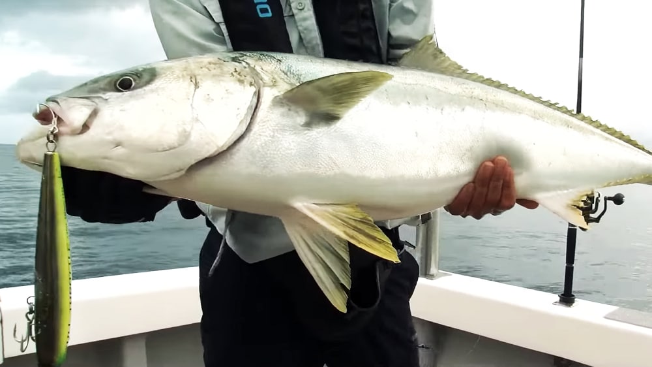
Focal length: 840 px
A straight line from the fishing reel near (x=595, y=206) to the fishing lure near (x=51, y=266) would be one hundred six centimetres long.
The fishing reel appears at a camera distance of one hundred sixty-two centimetres.
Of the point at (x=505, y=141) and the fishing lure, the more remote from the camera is the point at (x=505, y=141).
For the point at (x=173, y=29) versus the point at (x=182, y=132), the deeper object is the point at (x=173, y=29).
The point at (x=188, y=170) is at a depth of one hundred eleven centimetres.
